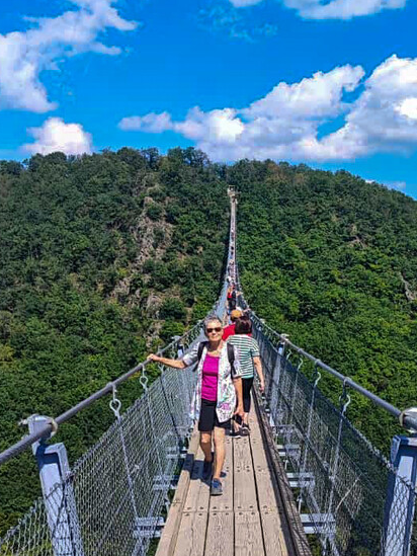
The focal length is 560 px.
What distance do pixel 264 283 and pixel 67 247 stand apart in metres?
26.5

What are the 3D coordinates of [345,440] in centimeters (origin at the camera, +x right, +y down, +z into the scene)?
(78, 91, 304)

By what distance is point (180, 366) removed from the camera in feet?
13.8

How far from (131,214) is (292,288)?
2590 cm

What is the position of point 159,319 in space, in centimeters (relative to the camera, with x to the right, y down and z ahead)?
(-471, 408, 5394)

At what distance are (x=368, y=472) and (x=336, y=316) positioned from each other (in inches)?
1784

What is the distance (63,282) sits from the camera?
60082mm

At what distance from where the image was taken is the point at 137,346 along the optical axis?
45.0 meters

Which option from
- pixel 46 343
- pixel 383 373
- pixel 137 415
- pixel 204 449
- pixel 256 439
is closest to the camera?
pixel 137 415

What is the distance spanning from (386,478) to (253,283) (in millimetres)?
45050

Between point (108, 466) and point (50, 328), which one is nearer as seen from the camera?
point (108, 466)

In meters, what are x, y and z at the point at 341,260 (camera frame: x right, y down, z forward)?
(14.11, -1.74, 59.09)

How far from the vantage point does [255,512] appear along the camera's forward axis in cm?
388

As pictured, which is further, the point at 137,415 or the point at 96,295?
the point at 96,295

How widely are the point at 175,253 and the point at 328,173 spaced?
2754 centimetres

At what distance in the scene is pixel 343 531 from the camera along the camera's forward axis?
2990 mm

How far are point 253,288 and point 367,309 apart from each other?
10.6 metres

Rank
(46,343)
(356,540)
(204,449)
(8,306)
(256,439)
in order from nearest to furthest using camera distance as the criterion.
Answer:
1. (356,540)
2. (204,449)
3. (256,439)
4. (46,343)
5. (8,306)

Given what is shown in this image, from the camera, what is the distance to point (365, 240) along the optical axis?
6264cm

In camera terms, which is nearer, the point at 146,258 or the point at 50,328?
the point at 50,328

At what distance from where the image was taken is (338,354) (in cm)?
3651

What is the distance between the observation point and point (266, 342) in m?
7.90

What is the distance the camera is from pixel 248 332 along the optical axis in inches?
244
